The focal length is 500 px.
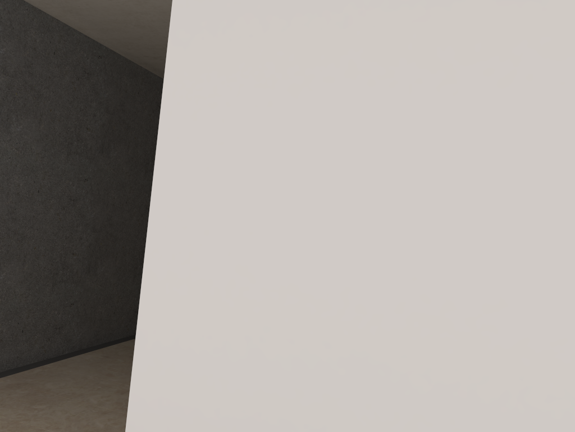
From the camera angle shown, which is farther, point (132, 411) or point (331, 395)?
point (132, 411)

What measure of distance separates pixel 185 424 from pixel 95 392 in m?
1.79

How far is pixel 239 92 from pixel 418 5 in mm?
632

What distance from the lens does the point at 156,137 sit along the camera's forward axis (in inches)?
191

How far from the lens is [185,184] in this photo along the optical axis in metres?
1.75

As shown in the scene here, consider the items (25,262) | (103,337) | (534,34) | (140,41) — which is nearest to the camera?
(534,34)

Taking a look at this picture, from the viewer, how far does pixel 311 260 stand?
1.59 meters

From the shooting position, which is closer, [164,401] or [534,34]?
[534,34]

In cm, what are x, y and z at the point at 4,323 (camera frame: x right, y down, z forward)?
(-193, 73, 340)

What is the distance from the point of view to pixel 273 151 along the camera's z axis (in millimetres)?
1649

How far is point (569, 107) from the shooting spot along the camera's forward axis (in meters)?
1.37

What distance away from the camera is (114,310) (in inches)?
177

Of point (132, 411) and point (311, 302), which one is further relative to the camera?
point (132, 411)

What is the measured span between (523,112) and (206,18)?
3.58ft

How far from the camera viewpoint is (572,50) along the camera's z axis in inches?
54.2

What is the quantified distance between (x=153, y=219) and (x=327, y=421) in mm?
901

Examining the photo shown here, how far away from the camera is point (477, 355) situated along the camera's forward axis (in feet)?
4.64

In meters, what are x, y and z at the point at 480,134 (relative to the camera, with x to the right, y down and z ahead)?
(0.56, -0.24, 1.44)

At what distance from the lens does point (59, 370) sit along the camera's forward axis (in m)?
3.54

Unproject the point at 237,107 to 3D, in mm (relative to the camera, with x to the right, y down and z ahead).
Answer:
(-172, -371, 1701)

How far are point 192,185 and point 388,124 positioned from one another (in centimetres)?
70

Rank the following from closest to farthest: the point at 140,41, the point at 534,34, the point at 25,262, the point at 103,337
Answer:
1. the point at 534,34
2. the point at 25,262
3. the point at 140,41
4. the point at 103,337

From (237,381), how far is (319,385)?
0.28m
